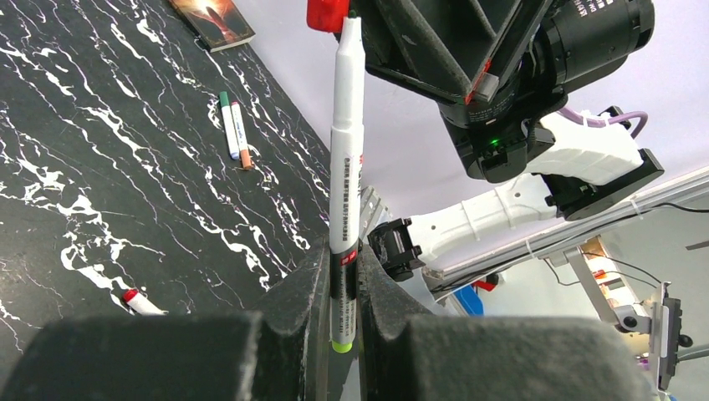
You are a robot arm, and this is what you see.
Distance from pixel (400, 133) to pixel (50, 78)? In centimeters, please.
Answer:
58.0
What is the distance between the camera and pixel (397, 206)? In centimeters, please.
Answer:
86.3
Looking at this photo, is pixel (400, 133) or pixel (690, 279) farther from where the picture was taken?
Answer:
pixel (690, 279)
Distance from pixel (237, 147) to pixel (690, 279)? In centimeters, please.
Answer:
333.3
